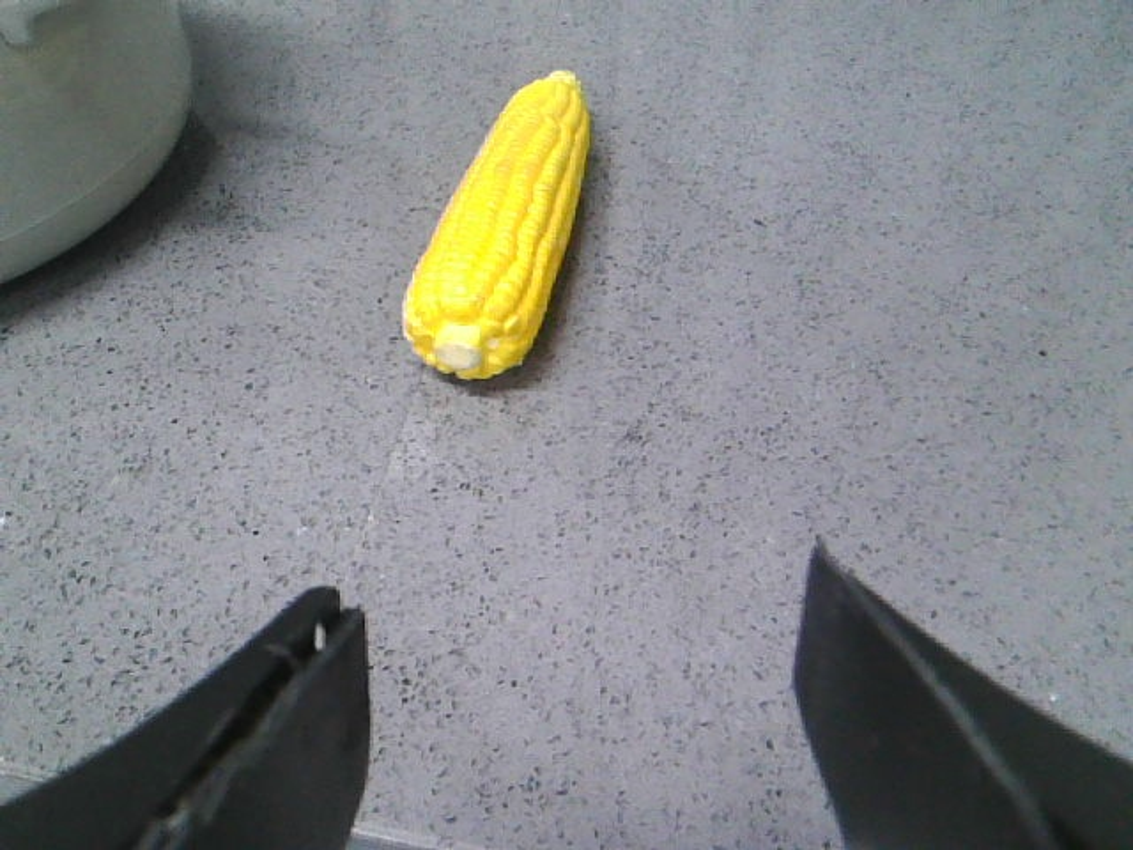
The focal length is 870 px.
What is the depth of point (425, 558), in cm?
28.8
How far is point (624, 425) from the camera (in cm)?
32.3
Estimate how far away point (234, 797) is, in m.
0.077
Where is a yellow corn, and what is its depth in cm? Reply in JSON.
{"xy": [473, 309], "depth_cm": 30.0}
